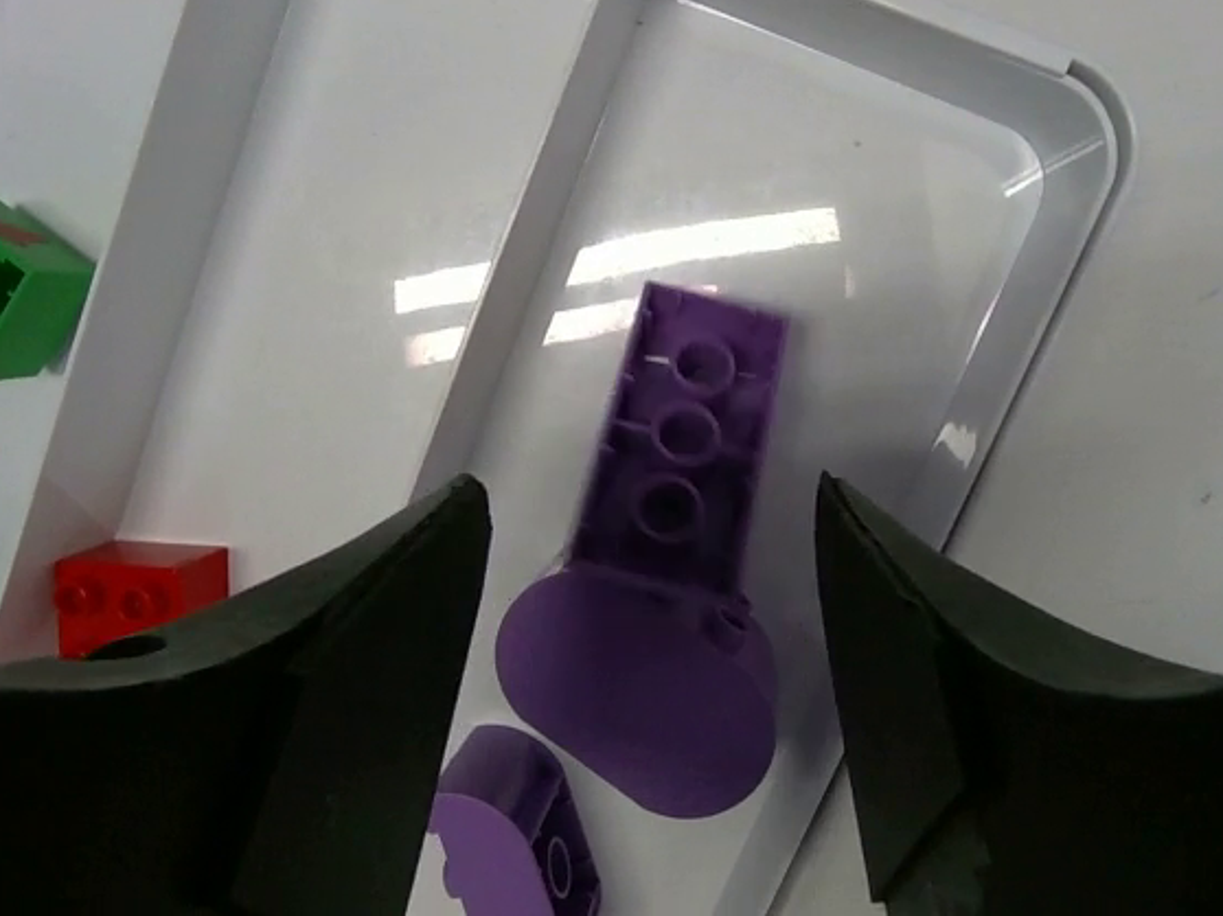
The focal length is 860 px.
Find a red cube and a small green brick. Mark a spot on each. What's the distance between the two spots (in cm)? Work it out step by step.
Red cube: pixel (119, 588), depth ≈ 20.1 cm
Small green brick: pixel (36, 270), depth ≈ 19.3 cm
Gap in the image plane ≈ 7.5 cm
Depth gap = 20.1 - 19.3 = 0.8 cm
Total distance = sqrt(gap in the image plane^2 + depth gap^2) = sqrt(7.5^2 + 0.8^2) = 7.5 cm
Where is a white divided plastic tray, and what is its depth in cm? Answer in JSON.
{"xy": [474, 99], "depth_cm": 20.1}
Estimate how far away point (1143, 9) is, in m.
0.188
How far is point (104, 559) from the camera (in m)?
0.204
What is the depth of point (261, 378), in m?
0.213
